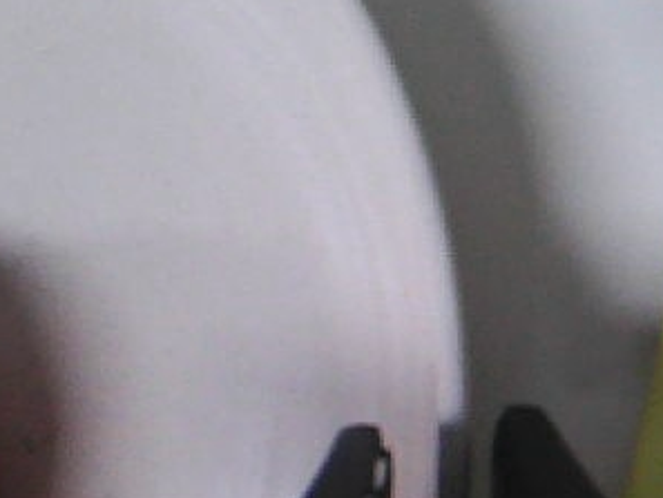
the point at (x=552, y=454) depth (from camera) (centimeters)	10
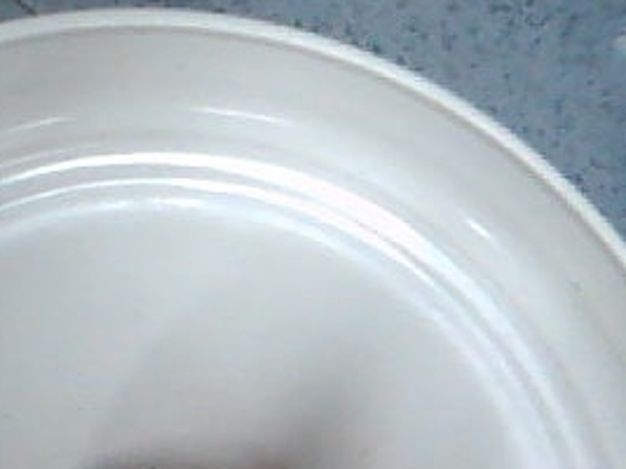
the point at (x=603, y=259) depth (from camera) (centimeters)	21
